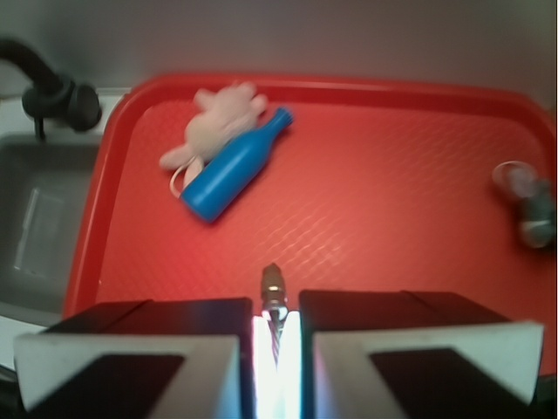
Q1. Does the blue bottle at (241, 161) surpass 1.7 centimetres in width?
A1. yes

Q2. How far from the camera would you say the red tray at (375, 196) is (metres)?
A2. 0.241

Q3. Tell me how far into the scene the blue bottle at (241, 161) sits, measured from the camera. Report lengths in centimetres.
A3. 23.2

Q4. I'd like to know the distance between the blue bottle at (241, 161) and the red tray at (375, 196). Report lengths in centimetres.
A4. 11.6

